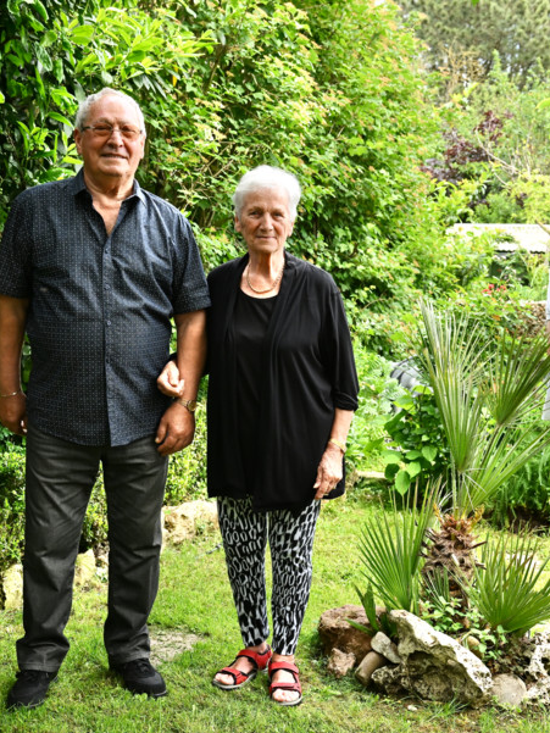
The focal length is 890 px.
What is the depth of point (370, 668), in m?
3.502
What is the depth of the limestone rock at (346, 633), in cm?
372.9
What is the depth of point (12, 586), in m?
4.271
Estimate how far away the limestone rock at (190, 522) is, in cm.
560.2
